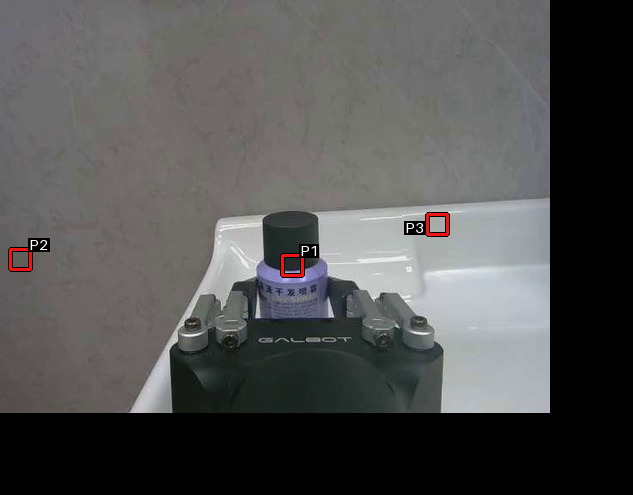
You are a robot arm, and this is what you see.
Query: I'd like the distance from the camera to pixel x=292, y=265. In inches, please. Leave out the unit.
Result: 7.5
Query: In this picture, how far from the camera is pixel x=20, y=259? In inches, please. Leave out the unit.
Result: 16.4
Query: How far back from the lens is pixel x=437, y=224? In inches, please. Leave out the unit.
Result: 13.9
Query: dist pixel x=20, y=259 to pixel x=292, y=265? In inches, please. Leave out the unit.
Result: 15.8
